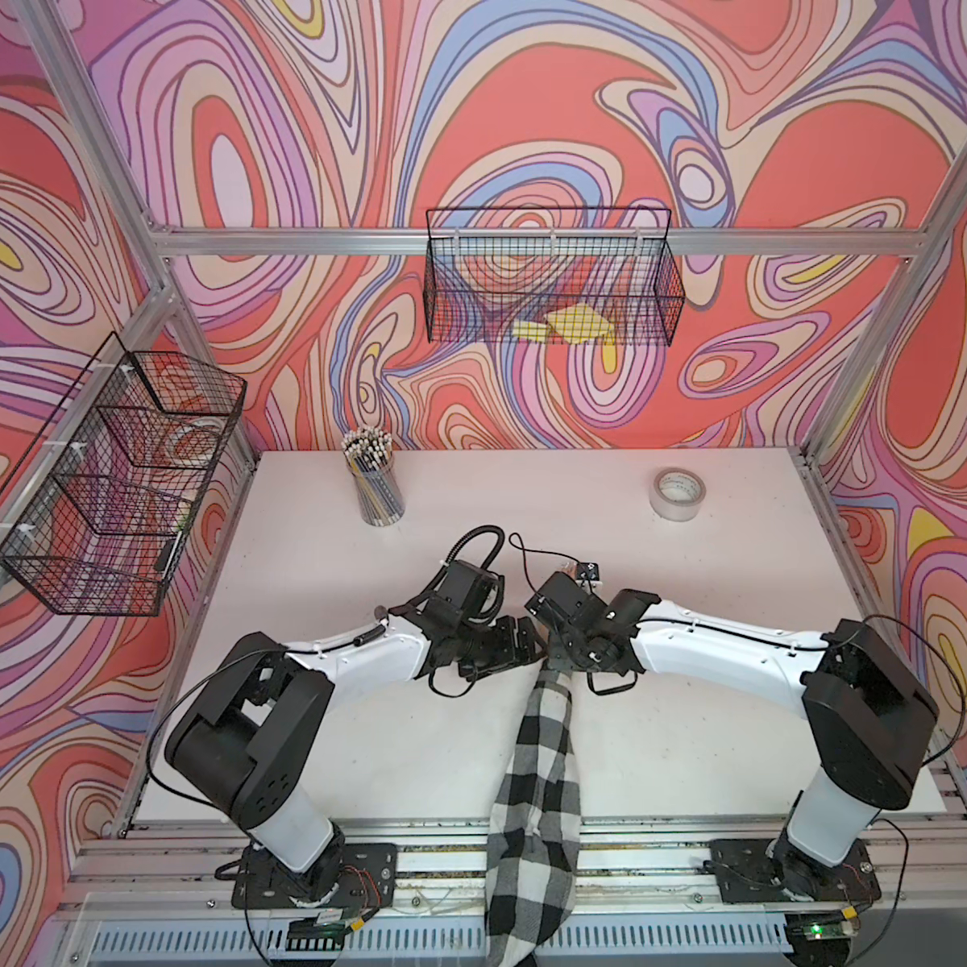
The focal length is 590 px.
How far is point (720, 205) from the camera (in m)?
0.901
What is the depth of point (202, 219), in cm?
89.7
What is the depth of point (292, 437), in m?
1.236
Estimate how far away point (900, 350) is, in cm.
100.7
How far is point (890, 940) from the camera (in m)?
0.697
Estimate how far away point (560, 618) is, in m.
0.697
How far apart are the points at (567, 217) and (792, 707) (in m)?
0.765
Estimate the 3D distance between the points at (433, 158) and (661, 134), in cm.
32.5
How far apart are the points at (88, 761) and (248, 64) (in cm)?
93.8
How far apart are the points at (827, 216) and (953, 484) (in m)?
0.452
